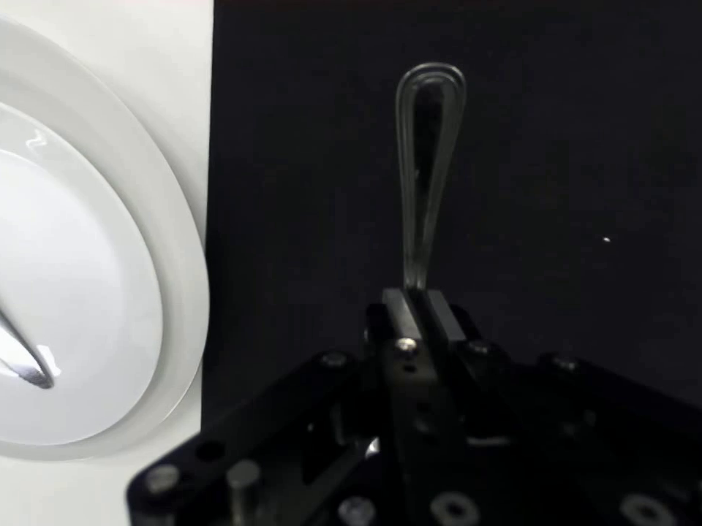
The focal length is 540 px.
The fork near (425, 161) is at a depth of 17.4 cm.
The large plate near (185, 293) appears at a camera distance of 25.3 cm.
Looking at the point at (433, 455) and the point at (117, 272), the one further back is the point at (117, 272).
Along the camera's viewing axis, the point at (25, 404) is 29.2 cm out.
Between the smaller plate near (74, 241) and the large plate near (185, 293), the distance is 6.3 cm.
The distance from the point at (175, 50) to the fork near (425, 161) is 13.1 cm.
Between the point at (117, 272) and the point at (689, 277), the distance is 26.6 cm.
